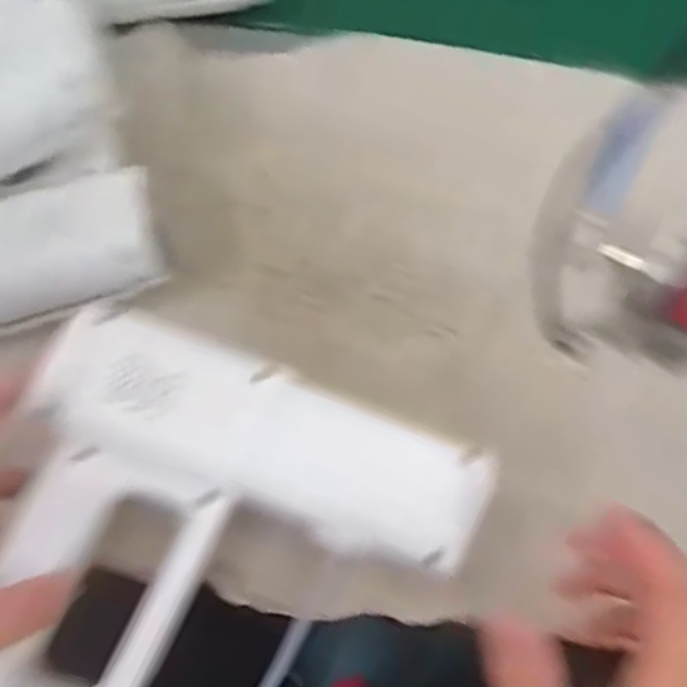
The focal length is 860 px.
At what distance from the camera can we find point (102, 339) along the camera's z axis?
392 mm

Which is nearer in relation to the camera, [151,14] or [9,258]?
[9,258]

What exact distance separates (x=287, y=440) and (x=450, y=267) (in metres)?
0.170

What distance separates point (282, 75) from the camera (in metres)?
0.575

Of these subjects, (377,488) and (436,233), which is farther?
(436,233)

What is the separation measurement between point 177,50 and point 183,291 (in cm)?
17.0

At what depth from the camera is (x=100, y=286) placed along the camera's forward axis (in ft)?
1.668

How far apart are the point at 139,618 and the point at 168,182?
0.826 feet

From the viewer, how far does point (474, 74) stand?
534mm

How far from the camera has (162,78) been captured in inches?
22.57

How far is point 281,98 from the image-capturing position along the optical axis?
573 millimetres

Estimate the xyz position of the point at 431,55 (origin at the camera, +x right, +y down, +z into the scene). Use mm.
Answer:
(57, -186, 551)

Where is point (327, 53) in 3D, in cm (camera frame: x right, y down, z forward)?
(-1.0, -19.3, 57.4)

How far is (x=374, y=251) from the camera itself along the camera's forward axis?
52.7 cm

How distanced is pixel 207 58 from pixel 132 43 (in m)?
0.048

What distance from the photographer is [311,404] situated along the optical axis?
39.5cm

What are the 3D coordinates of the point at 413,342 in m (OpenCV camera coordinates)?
(0.040, 0.000, 0.490)

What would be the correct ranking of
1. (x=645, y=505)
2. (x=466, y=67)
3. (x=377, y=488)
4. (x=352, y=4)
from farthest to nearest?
(x=352, y=4) > (x=466, y=67) > (x=645, y=505) > (x=377, y=488)

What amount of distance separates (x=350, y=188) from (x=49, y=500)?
0.269m

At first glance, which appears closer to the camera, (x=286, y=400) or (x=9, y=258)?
(x=286, y=400)

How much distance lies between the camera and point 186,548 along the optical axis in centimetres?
38.8

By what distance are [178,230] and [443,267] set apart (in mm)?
160

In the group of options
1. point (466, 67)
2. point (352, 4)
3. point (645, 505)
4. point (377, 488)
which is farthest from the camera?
point (352, 4)
